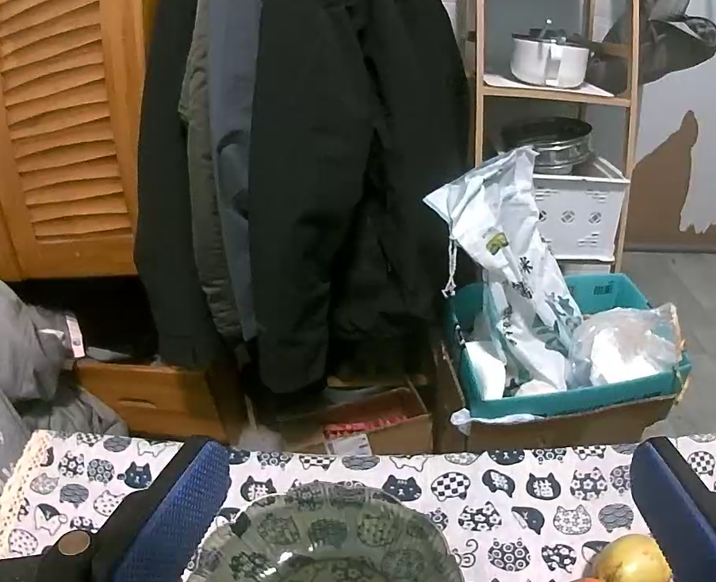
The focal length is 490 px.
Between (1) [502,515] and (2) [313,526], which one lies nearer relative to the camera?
(1) [502,515]

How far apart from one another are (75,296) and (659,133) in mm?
1878

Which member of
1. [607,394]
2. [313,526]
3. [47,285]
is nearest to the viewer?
[313,526]

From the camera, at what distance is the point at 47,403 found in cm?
80.3

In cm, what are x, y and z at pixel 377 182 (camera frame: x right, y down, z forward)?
(2.6, -15.1, 67.1)

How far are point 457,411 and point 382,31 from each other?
529 mm

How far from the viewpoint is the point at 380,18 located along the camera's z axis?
23.18 inches

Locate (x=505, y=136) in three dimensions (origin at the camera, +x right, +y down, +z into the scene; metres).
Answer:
(0.298, -0.322, 0.941)

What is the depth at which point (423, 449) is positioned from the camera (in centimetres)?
85.5

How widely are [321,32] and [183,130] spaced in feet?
0.731

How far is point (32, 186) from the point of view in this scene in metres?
0.721

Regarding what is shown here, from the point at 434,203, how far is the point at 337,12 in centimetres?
28.3

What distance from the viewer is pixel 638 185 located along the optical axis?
5.128ft

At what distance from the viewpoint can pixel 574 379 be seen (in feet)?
2.160

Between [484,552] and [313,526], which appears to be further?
[313,526]

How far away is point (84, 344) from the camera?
964 mm

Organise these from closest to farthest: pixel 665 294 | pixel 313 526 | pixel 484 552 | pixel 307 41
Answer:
pixel 484 552 < pixel 313 526 < pixel 307 41 < pixel 665 294

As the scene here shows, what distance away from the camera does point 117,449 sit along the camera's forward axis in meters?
0.530

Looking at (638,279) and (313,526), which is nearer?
(313,526)

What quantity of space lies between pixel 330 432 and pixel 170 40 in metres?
0.708

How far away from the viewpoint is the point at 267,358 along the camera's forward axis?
2.251ft

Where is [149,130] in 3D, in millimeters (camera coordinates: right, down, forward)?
(-299, -222, 616)

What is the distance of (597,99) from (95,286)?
1.095 metres
